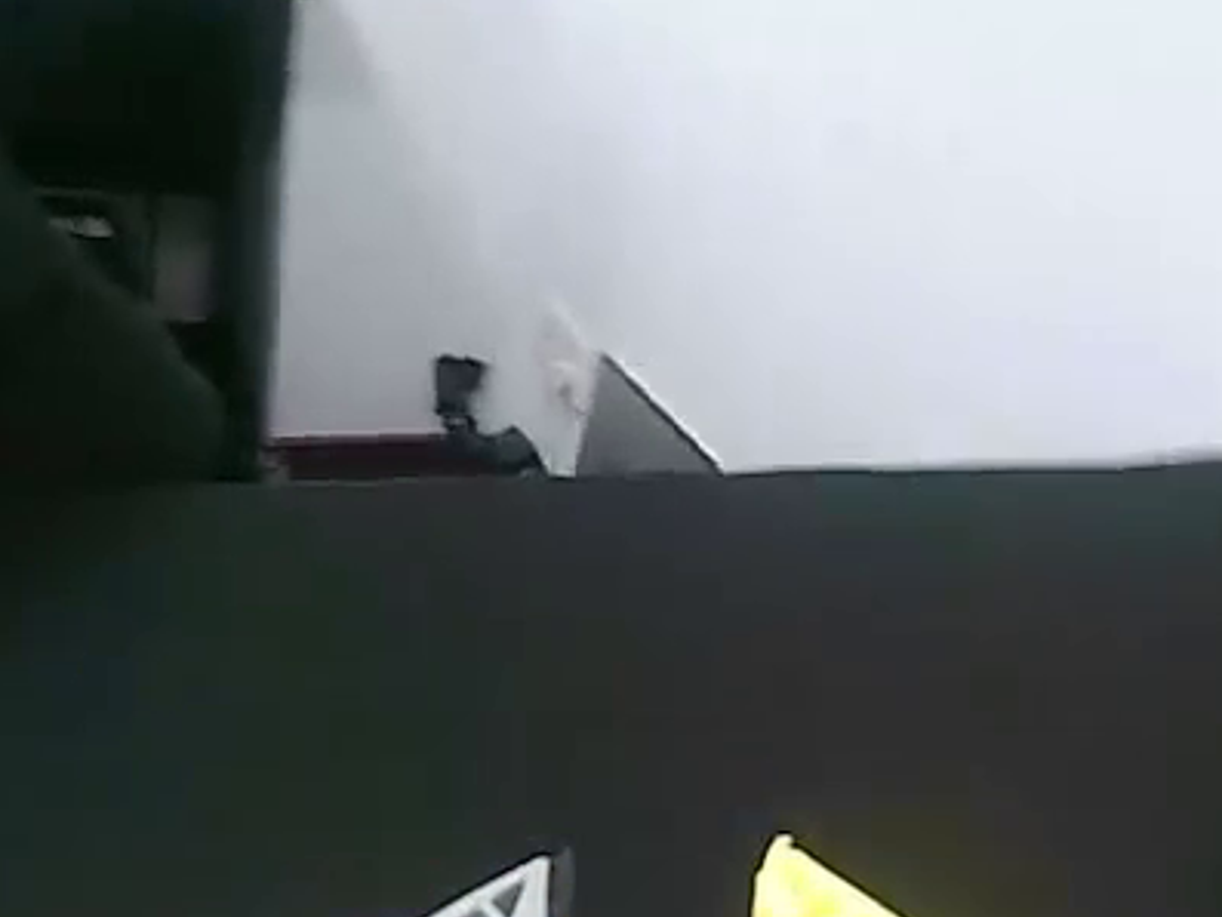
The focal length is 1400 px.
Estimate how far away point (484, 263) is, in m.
1.576
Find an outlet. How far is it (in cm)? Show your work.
Location: (567, 361)
Edges: (567, 309), (567, 410)
Size in pixels = 410 - 309 = 101 px
Real size ≈ 10.2 cm
Distance from the camera = focal length * real size / size in pixels = 1400 * 10.2 / 101 = 141.4 cm
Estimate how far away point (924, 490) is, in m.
0.603
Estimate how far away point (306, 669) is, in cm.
42.3
